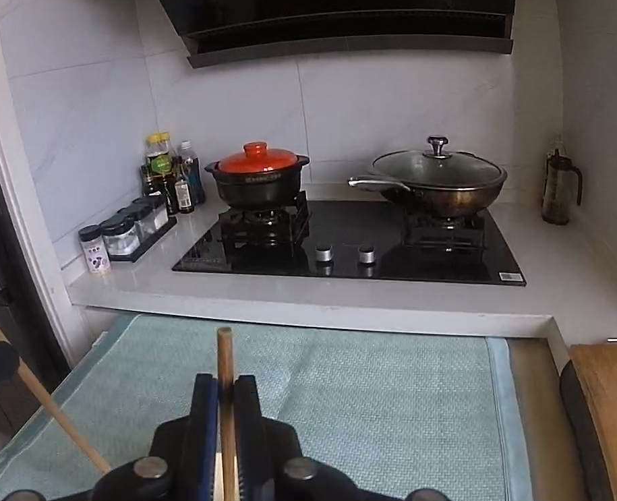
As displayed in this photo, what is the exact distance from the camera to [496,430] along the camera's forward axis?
52.3cm

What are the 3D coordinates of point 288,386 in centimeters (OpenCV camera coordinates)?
(-2.7, 21.5, 63.8)

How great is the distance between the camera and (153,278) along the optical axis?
864 millimetres

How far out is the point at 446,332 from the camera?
27.85 inches

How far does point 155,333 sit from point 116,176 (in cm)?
52.3

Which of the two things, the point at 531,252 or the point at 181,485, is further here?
the point at 531,252

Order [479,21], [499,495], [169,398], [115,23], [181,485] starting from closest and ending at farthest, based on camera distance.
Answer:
[181,485] < [499,495] < [169,398] < [479,21] < [115,23]

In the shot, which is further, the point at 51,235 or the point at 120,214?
the point at 120,214

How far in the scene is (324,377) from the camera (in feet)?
2.13

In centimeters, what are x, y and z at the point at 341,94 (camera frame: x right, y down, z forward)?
(10.8, -44.4, 113.3)

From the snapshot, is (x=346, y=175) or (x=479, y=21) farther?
(x=346, y=175)

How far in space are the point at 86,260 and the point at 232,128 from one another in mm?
607

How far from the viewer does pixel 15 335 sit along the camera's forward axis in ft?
2.98

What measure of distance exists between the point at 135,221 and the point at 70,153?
0.24 m

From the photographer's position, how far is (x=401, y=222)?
1.04 metres

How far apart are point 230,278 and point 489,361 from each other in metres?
0.53

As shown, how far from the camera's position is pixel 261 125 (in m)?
1.21

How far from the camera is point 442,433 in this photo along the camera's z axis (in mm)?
531

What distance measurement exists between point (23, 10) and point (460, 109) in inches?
44.99

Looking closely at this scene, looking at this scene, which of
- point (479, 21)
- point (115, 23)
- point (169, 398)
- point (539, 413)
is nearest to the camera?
point (539, 413)

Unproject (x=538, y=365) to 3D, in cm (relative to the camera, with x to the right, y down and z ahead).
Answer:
(41.5, 18.9, 63.0)

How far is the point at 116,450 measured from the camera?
0.51 metres

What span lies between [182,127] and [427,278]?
2.950 feet
